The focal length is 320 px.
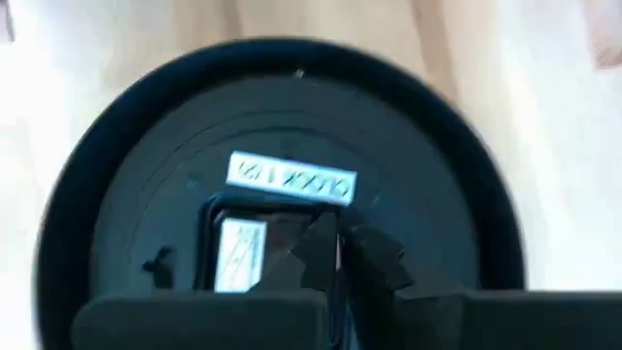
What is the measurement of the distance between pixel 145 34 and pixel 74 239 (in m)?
0.12

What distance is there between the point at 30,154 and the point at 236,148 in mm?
139

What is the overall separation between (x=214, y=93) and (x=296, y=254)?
98mm

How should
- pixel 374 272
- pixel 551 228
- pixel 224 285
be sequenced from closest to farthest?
pixel 374 272 < pixel 224 285 < pixel 551 228

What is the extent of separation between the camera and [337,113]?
0.14 meters

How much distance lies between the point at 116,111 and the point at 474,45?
18.9 cm

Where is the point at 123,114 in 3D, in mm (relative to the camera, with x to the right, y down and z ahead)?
(-84, -28, 143)

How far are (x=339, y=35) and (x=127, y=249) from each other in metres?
0.15

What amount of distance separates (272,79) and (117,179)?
8.5cm

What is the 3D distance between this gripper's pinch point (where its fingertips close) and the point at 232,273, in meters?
0.05

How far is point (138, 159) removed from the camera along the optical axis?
0.14m

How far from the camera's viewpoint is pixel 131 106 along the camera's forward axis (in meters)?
0.14

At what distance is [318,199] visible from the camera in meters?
0.13

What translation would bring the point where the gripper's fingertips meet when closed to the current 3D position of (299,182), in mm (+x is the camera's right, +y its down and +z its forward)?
(-14, -16, 23)

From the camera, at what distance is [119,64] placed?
0.18 meters

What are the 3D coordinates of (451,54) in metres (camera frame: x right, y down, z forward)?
(0.080, -0.068, 0.176)

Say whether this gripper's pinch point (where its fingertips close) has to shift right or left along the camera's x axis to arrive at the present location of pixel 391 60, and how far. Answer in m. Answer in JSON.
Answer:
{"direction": "right", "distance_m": 0.035}

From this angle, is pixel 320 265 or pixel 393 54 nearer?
pixel 320 265

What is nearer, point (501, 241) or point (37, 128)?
point (501, 241)

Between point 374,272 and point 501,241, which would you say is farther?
point 501,241

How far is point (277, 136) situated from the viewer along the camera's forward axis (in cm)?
13.9

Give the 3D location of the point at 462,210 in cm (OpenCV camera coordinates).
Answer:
(7.1, 1.6, 14.6)

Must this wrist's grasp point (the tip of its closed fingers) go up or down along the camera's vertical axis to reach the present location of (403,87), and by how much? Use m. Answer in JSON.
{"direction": "up", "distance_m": 0.060}

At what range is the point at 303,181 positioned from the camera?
133mm

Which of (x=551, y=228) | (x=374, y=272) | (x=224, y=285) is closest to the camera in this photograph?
(x=374, y=272)

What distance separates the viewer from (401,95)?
14.9 cm

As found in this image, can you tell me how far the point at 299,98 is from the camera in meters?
0.14
